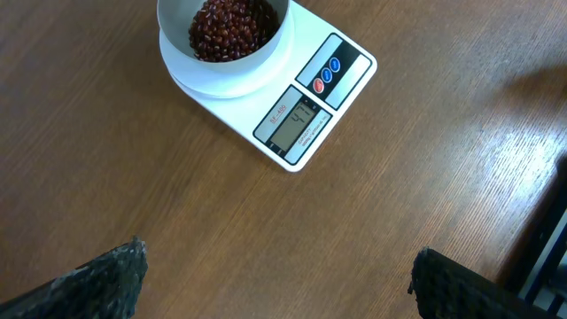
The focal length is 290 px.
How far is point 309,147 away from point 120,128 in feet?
0.728

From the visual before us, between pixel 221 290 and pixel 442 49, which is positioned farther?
pixel 442 49

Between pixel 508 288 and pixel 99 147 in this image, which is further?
pixel 99 147

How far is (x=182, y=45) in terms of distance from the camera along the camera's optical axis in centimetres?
27.9

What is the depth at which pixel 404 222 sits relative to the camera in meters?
0.293

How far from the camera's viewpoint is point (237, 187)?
0.311 metres

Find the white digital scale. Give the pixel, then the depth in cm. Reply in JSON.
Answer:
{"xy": [305, 115], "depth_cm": 30.0}

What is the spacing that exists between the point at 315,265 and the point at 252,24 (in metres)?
0.250

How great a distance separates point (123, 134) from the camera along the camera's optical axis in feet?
1.088

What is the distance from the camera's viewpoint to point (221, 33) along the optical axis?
0.928 feet

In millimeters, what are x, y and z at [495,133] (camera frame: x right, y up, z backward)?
(223, 29, -301)

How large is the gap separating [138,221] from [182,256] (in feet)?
0.207

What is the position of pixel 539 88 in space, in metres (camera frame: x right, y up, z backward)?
(0.274, 0.077, -0.305)

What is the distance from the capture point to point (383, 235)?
29.2 centimetres

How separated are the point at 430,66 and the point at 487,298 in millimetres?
308

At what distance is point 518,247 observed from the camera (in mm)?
281

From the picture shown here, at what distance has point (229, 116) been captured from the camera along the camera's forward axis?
0.300 metres

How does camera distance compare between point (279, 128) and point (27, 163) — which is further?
point (27, 163)
